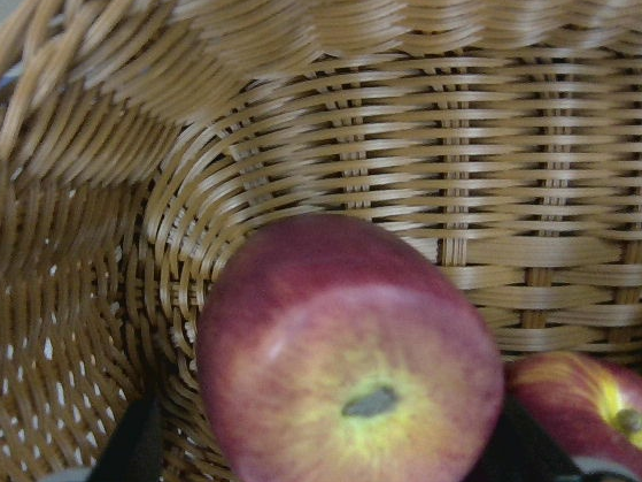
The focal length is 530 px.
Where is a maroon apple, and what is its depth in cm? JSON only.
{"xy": [350, 368], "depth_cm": 11.8}
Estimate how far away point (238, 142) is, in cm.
17.3
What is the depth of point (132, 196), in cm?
17.1
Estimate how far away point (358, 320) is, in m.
0.117
